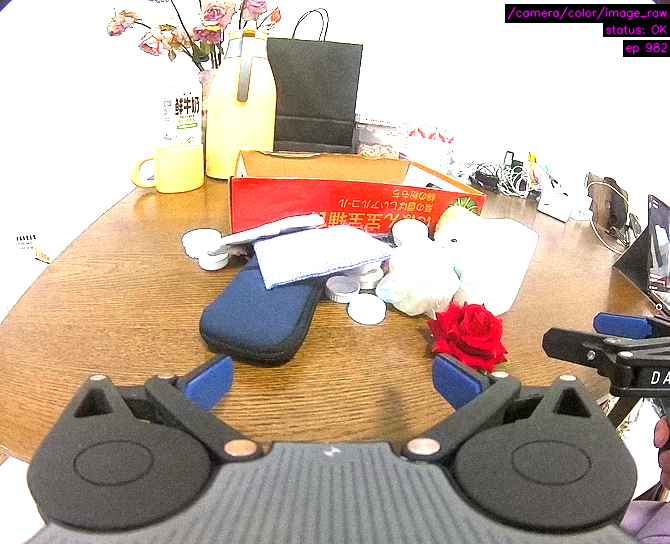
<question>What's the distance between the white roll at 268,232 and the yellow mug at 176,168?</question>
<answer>The white roll at 268,232 and the yellow mug at 176,168 are 12.7 inches apart.</answer>
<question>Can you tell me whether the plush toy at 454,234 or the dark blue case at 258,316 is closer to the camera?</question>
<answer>Out of the plush toy at 454,234 and the dark blue case at 258,316, closest to the camera is the dark blue case.</answer>
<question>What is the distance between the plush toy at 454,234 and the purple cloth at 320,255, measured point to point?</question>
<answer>Going straight from the plush toy at 454,234 to the purple cloth at 320,255 covers 6.2 inches.</answer>
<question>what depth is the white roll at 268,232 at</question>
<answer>The camera's distance to the white roll at 268,232 comes out to 10.7 inches.</answer>
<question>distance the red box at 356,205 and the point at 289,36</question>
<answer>The distance separating the red box at 356,205 and the point at 289,36 is roughly 24.9 inches.</answer>
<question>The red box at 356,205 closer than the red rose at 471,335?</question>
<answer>No</answer>
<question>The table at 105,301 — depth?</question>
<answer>The distance from the camera to the table at 105,301 is 8.8 inches.</answer>
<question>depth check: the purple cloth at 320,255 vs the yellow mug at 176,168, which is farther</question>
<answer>Of the purple cloth at 320,255 and the yellow mug at 176,168, the more remote from the camera is the yellow mug.</answer>
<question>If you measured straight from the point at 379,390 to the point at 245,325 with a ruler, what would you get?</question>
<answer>The real-world distance between the point at 379,390 and the point at 245,325 is approximately 3.7 inches.</answer>
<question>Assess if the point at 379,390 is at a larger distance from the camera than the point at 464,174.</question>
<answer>No</answer>
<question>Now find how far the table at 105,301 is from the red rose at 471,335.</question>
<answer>The real-world distance between the red rose at 471,335 and the table at 105,301 is approximately 11.8 inches.</answer>
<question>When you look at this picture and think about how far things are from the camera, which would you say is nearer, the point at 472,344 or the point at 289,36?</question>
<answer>Of the point at 472,344 and the point at 289,36, the camera is closer to the point at 472,344.</answer>
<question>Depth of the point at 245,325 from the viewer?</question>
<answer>In this image, the depth of the point at 245,325 is roughly 7.4 inches.</answer>
